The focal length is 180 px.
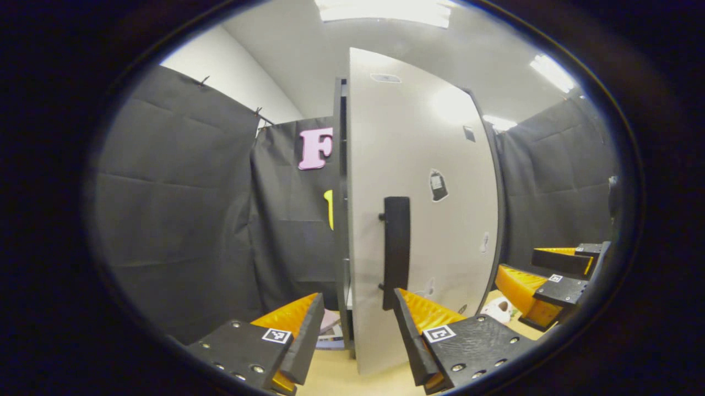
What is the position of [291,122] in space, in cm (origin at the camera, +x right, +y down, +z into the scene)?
(-44.7, -65.8, 113.7)

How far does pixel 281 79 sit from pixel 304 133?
1.706 metres

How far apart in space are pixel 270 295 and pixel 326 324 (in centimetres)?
54.9

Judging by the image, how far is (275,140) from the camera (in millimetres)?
1090

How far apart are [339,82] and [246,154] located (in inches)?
35.43

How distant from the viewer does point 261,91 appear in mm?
1535

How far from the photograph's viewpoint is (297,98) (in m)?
2.281

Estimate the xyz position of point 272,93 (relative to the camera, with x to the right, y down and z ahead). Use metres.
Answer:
(-1.063, -1.620, 1.771)

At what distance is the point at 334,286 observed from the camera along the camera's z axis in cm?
86.1

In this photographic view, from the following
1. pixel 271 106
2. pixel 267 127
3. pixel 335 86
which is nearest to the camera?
pixel 335 86

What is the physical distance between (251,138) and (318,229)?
85.4cm

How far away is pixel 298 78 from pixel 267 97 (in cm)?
56.8

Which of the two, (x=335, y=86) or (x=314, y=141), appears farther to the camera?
(x=314, y=141)

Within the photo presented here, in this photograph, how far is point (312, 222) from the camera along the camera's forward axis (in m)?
0.942

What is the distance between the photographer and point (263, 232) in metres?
0.918

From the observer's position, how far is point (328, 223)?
942 mm

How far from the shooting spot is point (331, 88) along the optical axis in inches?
83.32

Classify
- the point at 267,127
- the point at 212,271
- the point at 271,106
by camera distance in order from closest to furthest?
the point at 212,271 → the point at 267,127 → the point at 271,106

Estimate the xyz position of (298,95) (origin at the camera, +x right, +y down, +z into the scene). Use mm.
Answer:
(-842, -1864, 2222)

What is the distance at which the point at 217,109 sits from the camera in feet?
2.276

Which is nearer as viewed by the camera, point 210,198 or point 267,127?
point 210,198

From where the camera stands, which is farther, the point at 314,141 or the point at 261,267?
the point at 314,141

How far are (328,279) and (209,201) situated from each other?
2.620 feet
